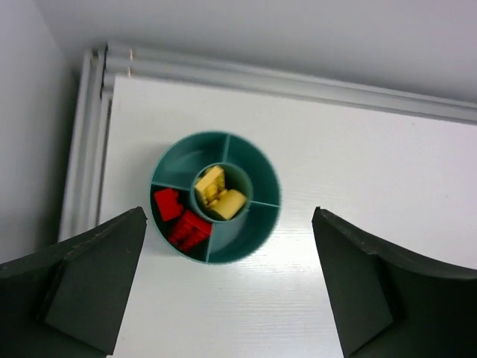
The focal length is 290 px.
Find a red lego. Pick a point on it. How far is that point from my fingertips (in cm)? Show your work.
Where the fingertips would meet: at (228, 215), depth: about 14.9 cm
Red lego: at (171, 209), depth: about 30.9 cm
Ahead = object depth - fingertip depth = 30.9 - 14.9 = 16.0 cm
Right of the fingertips: about -6.7 cm
Down from the fingertips: about 1.3 cm
Distance = sqrt(ahead^2 + right^2 + down^2) = sqrt(16.0^2 + (-6.7)^2 + 1.3^2) = 17.4 cm
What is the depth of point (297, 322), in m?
0.41
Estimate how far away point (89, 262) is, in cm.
9.5
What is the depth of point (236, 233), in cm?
38.8
